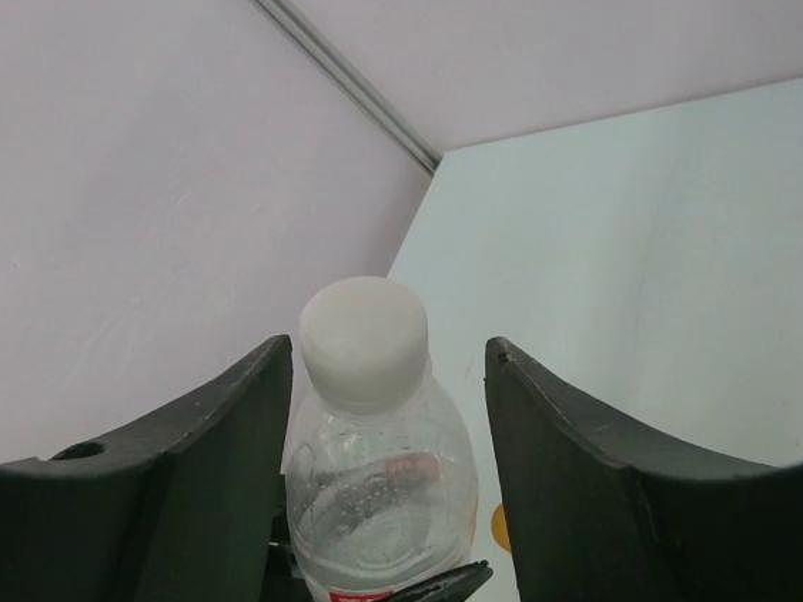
Input: does the tool need to go right to center on the label seen at (345, 601)
Output: No.
Input: Distance from the end of the fingers to the bottle, please.
Output: 5.5 centimeters.
Input: Q: how far are the fingertips from the white cap?
Output: 0.7 centimeters.
